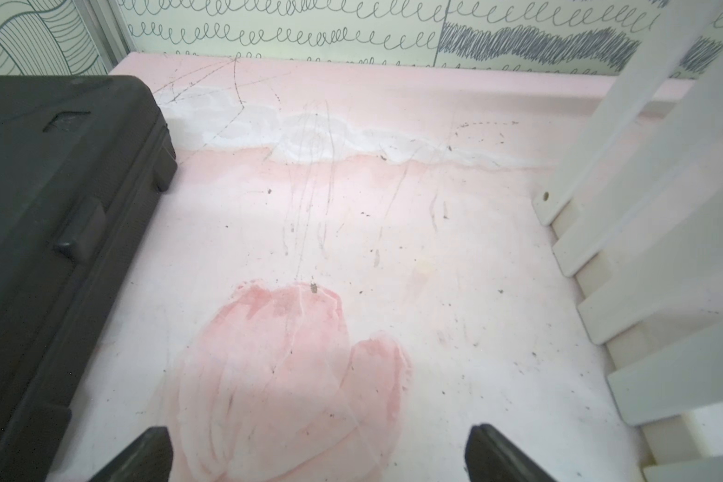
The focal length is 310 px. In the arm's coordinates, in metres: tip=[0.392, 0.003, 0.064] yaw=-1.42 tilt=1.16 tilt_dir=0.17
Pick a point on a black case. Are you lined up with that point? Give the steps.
Black case: pixel (25, 170)
Where the gripper would land, going straight down: (323, 472)
Error right in the image: about -0.137 m
Error up in the image: about 0.103 m
Image right, in the arm's axes = (cos(yaw), sin(yaw)) = (cos(-1.42), sin(-1.42)) = (0.150, -0.989)
Image up, in the arm's axes = (-sin(yaw), cos(yaw)) = (0.989, 0.150)
Move = error right * image right + error up * image up = -0.137 * (0.150, -0.989) + 0.103 * (0.989, 0.150) = (0.081, 0.151) m
New position = tip + move = (0.392, 0.003) + (0.081, 0.151) = (0.473, 0.154) m
Distance to move = sqrt(0.081^2 + 0.151^2) = 0.171 m
Lined up (within 0.02 m)? 0.171 >= 0.02, so no
